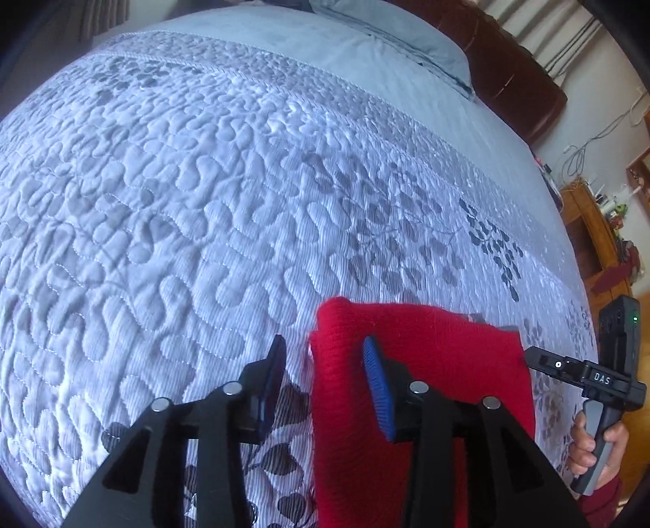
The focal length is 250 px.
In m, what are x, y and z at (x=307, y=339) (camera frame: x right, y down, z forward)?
(-0.010, 0.040, 0.152)

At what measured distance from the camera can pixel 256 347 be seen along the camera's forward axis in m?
0.136

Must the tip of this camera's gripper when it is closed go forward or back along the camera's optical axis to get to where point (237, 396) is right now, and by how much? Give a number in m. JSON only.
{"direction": "back", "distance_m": 0.058}

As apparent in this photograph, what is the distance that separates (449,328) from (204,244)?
18.8 centimetres

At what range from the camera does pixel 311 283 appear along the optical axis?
16.9 cm

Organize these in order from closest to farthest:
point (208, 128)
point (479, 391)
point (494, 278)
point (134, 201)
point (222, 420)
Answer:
point (222, 420) → point (134, 201) → point (479, 391) → point (208, 128) → point (494, 278)

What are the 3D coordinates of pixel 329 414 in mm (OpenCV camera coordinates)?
(3, 73, 117)

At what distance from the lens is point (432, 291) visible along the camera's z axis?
227 millimetres

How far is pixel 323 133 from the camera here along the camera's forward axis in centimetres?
24.9

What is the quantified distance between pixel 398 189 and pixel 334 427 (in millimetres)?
253

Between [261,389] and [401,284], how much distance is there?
0.162m

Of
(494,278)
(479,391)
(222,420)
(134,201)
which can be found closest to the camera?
(222,420)

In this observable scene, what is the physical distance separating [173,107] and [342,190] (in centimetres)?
19.9

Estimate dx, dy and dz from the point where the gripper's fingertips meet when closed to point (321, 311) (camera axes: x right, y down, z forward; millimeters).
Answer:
(-1, -14, 14)

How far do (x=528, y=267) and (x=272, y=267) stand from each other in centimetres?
46.7

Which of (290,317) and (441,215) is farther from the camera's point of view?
(441,215)

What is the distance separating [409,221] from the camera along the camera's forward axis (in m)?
0.255

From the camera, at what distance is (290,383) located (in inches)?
5.34

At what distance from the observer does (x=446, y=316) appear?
181mm

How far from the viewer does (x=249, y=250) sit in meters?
0.158

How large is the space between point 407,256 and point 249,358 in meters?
0.171

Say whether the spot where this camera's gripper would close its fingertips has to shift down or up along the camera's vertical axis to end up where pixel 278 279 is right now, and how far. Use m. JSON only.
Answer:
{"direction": "up", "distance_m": 0.033}

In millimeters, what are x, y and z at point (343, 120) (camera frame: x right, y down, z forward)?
(25, -205, 280)

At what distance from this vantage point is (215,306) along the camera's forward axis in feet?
0.444

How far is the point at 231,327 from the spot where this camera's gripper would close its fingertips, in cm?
5.4

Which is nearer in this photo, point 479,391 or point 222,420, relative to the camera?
point 222,420

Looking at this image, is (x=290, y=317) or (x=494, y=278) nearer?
(x=290, y=317)
